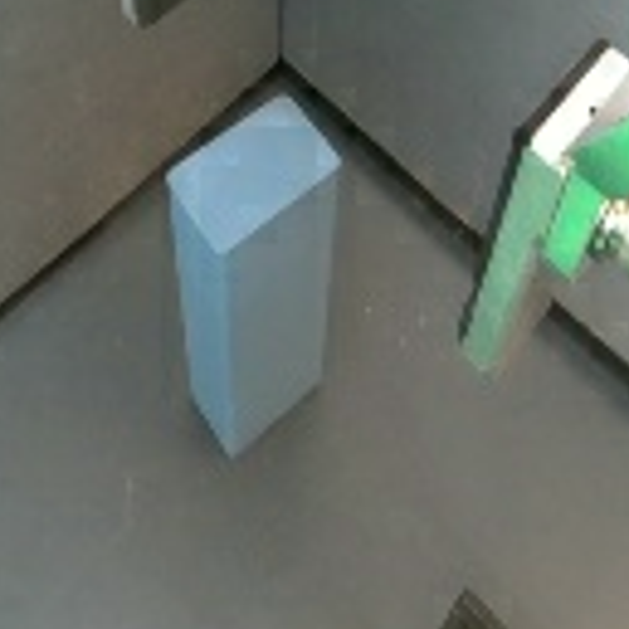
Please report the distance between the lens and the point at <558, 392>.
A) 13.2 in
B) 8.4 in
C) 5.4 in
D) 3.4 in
A
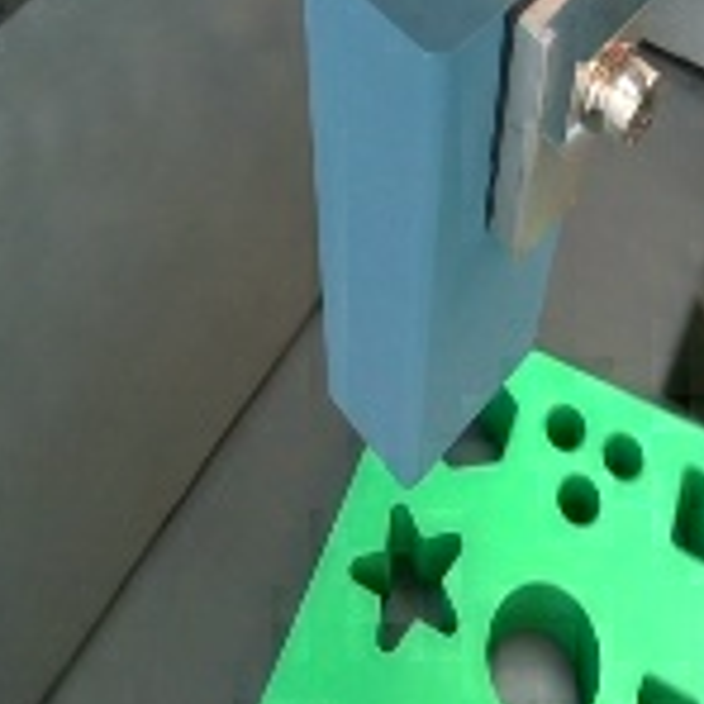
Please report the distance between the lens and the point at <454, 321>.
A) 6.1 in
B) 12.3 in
A
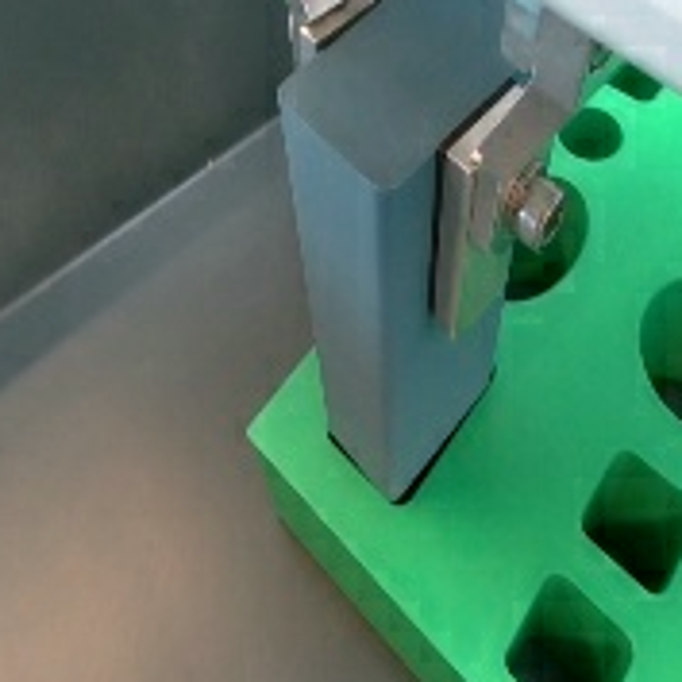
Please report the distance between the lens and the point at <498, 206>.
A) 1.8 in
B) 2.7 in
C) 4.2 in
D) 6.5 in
C
